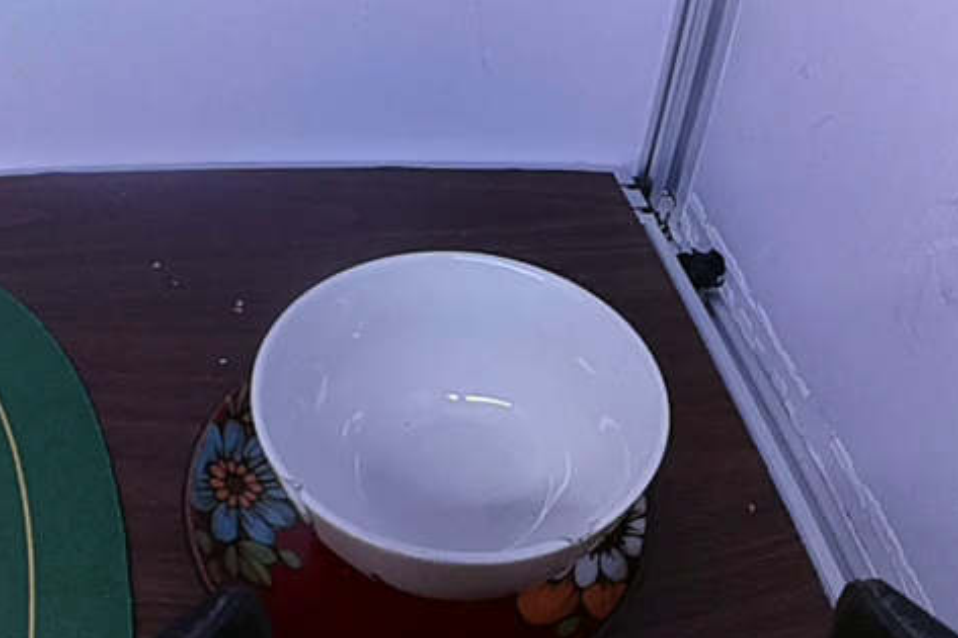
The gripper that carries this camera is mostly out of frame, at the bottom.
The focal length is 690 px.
* **lateral correction for the red flowered saucer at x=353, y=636:** left
* **Cam view up-or-down from the gripper axis for the red flowered saucer:** down
* **the white bowl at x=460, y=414 left-right relation to gripper:** left
* **the white bowl forward distance from tips along the gripper's axis:** 12.7 cm
* **jaw tips to the red flowered saucer forward along the gripper's axis:** 5.8 cm
